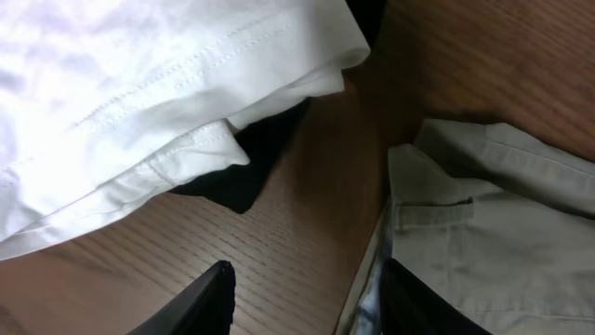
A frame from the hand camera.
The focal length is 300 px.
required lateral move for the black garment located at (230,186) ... Left.
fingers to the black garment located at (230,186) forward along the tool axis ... 7.9 centimetres.
